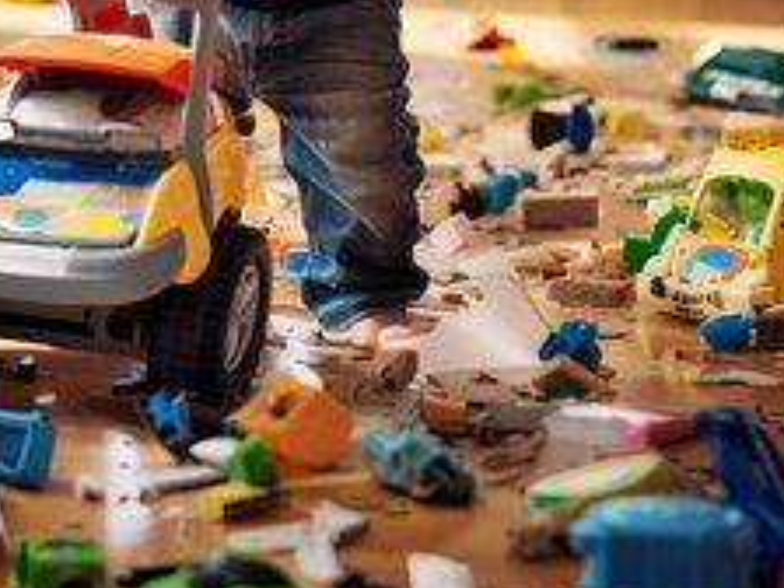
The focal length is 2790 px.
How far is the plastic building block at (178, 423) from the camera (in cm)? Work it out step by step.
Endpoints: (143, 394), (227, 436)
Physical size ≈ 7.0 cm
Size in the image = √((227 − 143)² + (436 − 394)²) = 94 px
Depth = focal length × physical size / size in the image = 2790 × 7.0 / 94 = 207.8 cm
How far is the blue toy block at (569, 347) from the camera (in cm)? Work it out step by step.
Endpoints: (537, 352), (602, 351)
Physical size ≈ 5.4 cm
Size in the image = √((602 − 537)² + (352 − 351)²) = 65 px
Depth = focal length × physical size / size in the image = 2790 × 5.4 / 65 = 231.8 cm
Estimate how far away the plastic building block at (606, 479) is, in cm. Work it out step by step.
Endpoints: (525, 496), (669, 465)
Physical size ≈ 10.0 cm
Size in the image = √((669 − 525)² + (496 − 465)²) = 147 px
Depth = focal length × physical size / size in the image = 2790 × 10.0 / 147 = 189.8 cm
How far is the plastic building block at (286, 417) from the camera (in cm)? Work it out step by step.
Endpoints: (254, 390), (340, 461)
Physical size ≈ 8.0 cm
Size in the image = √((340 − 254)² + (461 − 390)²) = 112 px
Depth = focal length × physical size / size in the image = 2790 × 8.0 / 112 = 199.3 cm
